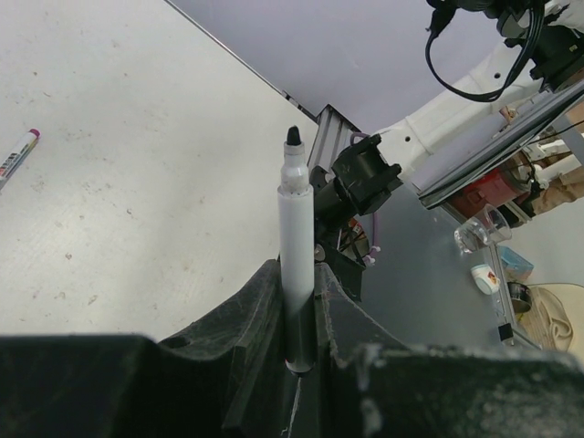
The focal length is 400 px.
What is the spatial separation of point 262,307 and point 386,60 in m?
0.731

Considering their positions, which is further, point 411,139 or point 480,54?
point 480,54

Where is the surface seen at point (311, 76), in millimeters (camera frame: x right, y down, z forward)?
(39, -281, 781)

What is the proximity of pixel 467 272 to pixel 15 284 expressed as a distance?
779mm

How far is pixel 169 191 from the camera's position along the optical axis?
0.462m

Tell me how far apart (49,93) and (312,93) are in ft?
1.621

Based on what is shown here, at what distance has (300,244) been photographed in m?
0.104

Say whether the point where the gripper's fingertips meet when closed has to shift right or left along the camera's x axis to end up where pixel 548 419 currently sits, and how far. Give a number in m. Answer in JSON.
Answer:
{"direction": "right", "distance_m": 0.017}

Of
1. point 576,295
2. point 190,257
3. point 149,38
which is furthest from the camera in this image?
point 576,295

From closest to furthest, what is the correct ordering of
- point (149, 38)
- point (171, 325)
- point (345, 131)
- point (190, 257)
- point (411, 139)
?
point (171, 325)
point (190, 257)
point (411, 139)
point (149, 38)
point (345, 131)

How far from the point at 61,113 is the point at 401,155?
0.389 m

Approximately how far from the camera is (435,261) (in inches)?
29.94

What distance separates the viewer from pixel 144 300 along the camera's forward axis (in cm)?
37.6

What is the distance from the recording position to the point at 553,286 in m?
1.476

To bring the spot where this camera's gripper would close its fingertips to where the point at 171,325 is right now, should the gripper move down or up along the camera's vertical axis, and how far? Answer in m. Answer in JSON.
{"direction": "down", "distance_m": 0.082}

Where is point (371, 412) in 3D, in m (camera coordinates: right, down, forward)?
(0.006, 0.015, 0.031)

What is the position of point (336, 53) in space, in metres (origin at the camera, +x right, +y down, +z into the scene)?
(0.084, -0.311, 0.742)

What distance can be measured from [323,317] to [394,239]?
2.113 ft

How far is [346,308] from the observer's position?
9.5cm

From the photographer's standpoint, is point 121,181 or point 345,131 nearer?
point 121,181

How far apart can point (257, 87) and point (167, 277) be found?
1.386 feet

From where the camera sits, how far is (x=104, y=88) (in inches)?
19.07

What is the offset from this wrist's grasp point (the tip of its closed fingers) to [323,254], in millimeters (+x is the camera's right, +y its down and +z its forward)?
(42, 30, 401)

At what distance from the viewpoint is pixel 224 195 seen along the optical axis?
51.2 centimetres

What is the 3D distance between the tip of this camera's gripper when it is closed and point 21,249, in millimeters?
295

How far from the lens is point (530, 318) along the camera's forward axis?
1282 mm

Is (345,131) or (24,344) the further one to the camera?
(345,131)
